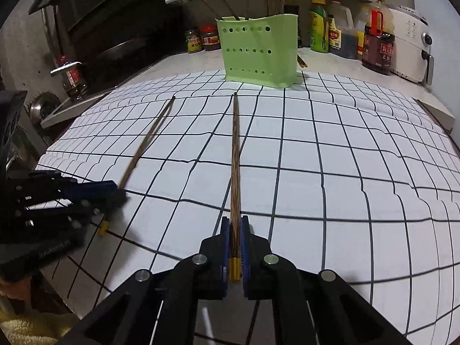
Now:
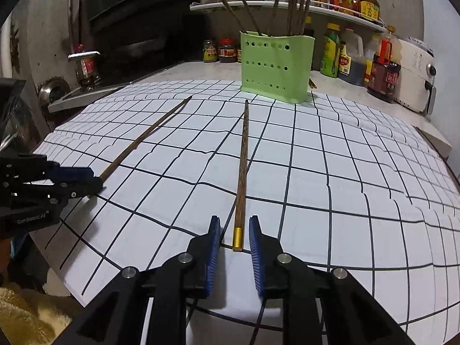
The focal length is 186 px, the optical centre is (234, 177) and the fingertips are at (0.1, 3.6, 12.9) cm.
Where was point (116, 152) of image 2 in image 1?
[101, 171]
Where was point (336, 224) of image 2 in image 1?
[332, 235]
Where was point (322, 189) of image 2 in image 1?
[316, 193]
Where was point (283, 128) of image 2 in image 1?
[272, 120]
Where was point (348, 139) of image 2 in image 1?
[345, 124]
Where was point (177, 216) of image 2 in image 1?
[162, 239]
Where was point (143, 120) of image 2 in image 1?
[126, 130]
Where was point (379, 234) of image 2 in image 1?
[380, 240]
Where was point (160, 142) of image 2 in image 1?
[143, 154]
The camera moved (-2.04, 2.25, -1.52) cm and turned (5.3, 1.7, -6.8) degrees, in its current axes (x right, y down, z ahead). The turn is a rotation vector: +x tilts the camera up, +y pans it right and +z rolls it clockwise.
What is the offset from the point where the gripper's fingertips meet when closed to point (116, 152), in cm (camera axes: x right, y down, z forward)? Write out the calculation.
In image 1: (101, 171)
Lens distortion: too large to triangulate
Estimated depth: about 20.7 cm
Right of the camera: about -15.5 cm
Down from the camera: about -3.2 cm
Offset = (right, down, depth) - fingertips = (-15.5, -3.2, 20.7) - (0.1, 3.6, 12.9) = (-15.6, -6.8, 7.8) cm
Between the fingers? no
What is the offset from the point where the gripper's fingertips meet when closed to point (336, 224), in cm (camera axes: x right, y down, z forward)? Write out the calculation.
In image 1: (332, 235)
Lens distortion: large, but it has little effect on this depth
Without the rotation = (332, 235) rotated by (-5.3, -1.7, 6.8) degrees = (320, 265)
Disparity in y = 265 - 224 = 41 px
Pixels from centre = 265 - 177 = 88 px
Depth = (focal length * move down - pixels from centre * move ahead) / disparity = (186 * 2.25 - 88 * (-1.52)) / 41 = (418.5 - (-133.76)) / 41 = 552.26 / 41 = 13.5 cm
Right of the camera: about 8.6 cm
Down from the camera: about 4.0 cm
Offset = (right, down, depth) - fingertips = (8.6, 4.0, 13.5) - (0.1, 3.6, 12.9) = (8.5, 0.4, 0.6) cm
Between the fingers? no
